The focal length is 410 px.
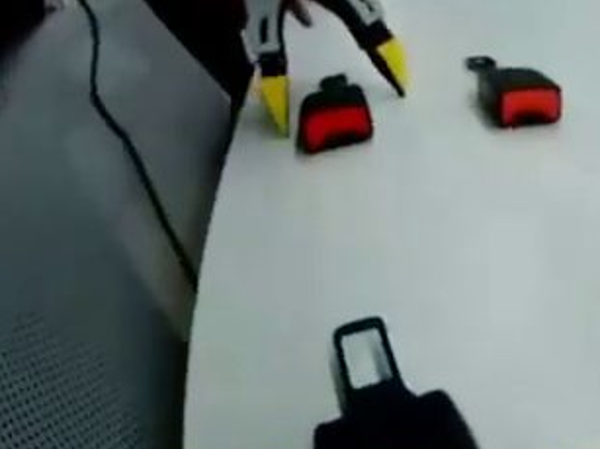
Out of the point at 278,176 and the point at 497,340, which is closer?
the point at 497,340

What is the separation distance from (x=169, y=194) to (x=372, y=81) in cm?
22.0

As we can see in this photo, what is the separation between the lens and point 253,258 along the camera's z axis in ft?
0.736

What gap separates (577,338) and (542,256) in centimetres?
4.7

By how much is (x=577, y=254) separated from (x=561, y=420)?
3.39 inches

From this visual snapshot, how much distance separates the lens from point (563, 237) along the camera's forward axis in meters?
0.172

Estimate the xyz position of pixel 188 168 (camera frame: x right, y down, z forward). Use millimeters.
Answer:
(-90, -45, 321)

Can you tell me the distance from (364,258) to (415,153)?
99 mm

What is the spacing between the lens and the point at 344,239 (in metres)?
0.214

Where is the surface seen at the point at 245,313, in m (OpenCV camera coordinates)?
(-0.027, 0.041, 0.195)

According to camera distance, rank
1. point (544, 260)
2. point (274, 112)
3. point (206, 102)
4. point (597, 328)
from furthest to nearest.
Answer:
point (206, 102)
point (274, 112)
point (544, 260)
point (597, 328)

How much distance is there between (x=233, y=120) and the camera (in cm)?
42.3

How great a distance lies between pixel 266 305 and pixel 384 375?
0.228ft

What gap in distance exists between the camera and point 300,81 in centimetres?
43.8

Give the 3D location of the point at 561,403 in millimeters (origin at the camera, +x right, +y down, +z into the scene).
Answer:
(91, 62, 114)

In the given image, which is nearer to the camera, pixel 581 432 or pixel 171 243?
pixel 581 432

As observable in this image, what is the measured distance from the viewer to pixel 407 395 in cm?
11.6

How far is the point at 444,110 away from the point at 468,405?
23.8 cm

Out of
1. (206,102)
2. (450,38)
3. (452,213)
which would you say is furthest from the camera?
(450,38)

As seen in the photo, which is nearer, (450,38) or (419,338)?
(419,338)

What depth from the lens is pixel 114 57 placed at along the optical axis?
291 millimetres

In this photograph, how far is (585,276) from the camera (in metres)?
0.151

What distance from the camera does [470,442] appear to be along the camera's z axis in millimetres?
95
